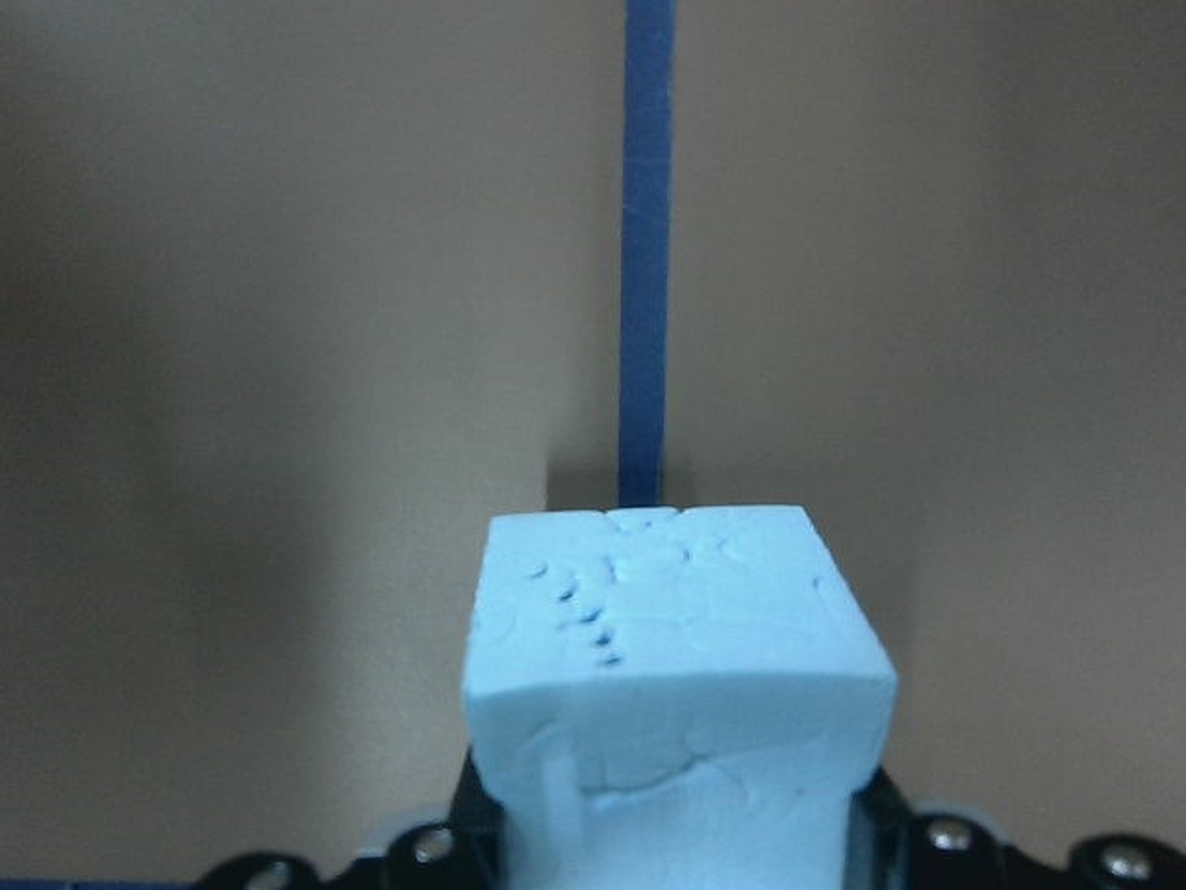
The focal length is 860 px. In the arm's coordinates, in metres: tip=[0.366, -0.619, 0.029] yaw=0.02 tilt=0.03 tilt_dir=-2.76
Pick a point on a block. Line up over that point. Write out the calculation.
Block: pixel (677, 686)
Spot straight below the gripper: (660, 755)
Gap right in the picture ≈ 0.002 m
Gap up in the picture ≈ 0.029 m
Picture right, in the arm's axes = (cos(yaw), sin(yaw)) = (cos(0.02), sin(0.02)) = (1.000, 0.020)
Picture up, in the arm's axes = (-sin(yaw), cos(yaw)) = (-0.020, 1.000)
Move = gap right · picture right + gap up · picture up = 0.002 · (1.000, 0.020) + 0.029 · (-0.020, 1.000) = (0.001, 0.029) m
New position = tip + move = (0.366, -0.619) + (0.001, 0.029) = (0.367, -0.590) m
Length of the move = √(0.001² + 0.029²) = 0.029 m
Already lined up (within 0.02 m)? 0.029 ≥ 0.02, so no
